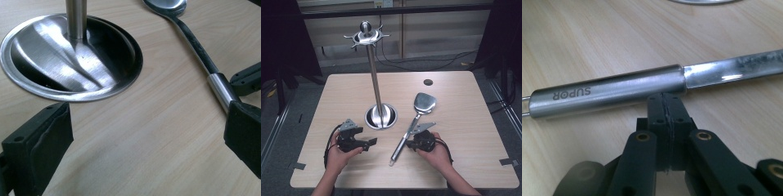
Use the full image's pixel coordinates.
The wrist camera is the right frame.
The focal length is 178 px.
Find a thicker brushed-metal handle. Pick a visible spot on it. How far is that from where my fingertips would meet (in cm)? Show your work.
Where the fingertips would meet: pixel (660, 108), depth ≈ 11.2 cm
Thicker brushed-metal handle: pixel (608, 91), depth ≈ 11.1 cm
Forward = object depth − fingertip depth = 11.1 − 11.2 = -0.1 cm
Right of the fingertips ≈ -3.2 cm
Down from the fingertips ≈ -1.1 cm
Distance = √(forward² + right² + down²) = √((-0.1)² + (-3.2)² + (-1.1)²) = 3.4 cm
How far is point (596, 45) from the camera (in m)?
0.150
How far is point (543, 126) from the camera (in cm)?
12.2
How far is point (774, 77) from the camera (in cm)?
12.0
